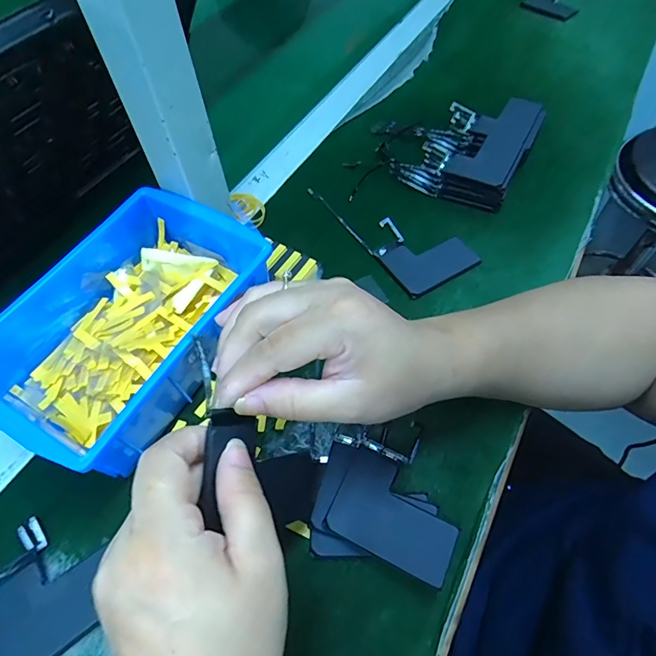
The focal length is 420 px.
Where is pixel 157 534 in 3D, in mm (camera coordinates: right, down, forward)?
(-60, 72, 149)

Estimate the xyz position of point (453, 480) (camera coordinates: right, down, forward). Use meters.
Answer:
(0.085, 0.103, 0.286)

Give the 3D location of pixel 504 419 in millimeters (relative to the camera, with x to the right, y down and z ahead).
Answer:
(127, 66, 307)

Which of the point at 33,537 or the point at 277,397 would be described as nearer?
the point at 277,397

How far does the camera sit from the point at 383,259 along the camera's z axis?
1.279ft

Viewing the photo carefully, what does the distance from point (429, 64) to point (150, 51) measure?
445mm

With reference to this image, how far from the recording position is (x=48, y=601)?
253 mm

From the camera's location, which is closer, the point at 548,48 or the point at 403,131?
the point at 403,131

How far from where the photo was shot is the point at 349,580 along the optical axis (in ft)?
0.845

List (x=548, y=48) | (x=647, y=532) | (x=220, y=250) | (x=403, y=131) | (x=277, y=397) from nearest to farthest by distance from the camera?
(x=277, y=397)
(x=647, y=532)
(x=220, y=250)
(x=403, y=131)
(x=548, y=48)

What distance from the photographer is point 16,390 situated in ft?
1.061

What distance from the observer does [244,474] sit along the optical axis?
0.189 meters

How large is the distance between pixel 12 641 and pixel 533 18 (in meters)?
0.916

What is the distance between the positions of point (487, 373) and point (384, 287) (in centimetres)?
15.0

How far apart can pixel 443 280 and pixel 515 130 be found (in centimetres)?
30.2

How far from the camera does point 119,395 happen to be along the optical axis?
0.988 feet

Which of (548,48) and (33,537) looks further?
(548,48)

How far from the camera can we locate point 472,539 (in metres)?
0.267

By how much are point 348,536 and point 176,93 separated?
0.309 metres

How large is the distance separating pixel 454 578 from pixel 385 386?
0.471 ft

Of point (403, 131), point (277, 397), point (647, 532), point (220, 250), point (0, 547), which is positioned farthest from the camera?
point (403, 131)

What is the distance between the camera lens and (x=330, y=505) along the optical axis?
268mm

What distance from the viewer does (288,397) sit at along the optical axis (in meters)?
0.195
